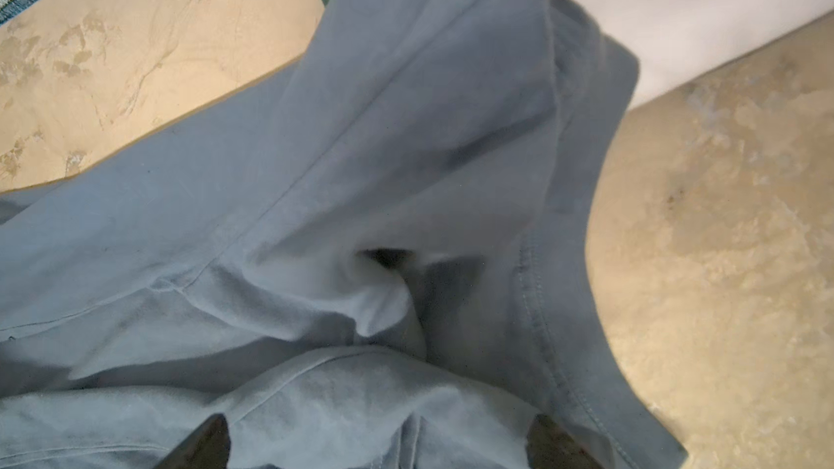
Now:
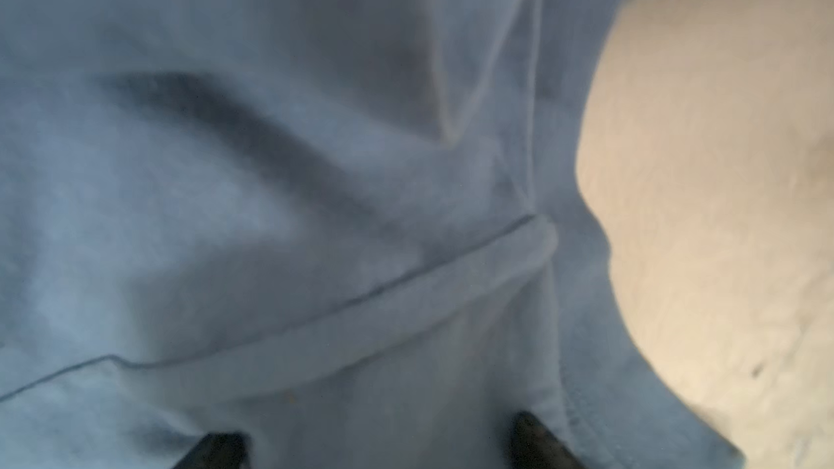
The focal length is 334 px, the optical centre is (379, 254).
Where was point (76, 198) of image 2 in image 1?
[259, 270]
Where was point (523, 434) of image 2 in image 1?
on the gripper
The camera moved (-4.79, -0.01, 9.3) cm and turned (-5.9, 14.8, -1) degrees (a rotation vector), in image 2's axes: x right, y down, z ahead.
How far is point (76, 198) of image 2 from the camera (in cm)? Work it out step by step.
Match in image 1: (259, 270)
Lens distortion: small
Without the rotation = (259, 270) rotated by (5.9, -14.8, 1) degrees = (149, 232)
Disparity in x = 149 - 76 = 73 px
Pixels from centre = 149 - 379 = -230 px
Depth = (focal length * move right - pixels from centre * move ahead) / disparity = (334 * (-4.79) - (-230) * 9.3) / 73 = (-1599.86 - (-2139)) / 73 = 539.14 / 73 = 7.4 cm
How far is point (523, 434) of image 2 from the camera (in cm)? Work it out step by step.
Match in image 1: it moves with the camera, so can't triangulate
Depth by eye ≈ 8.1 cm
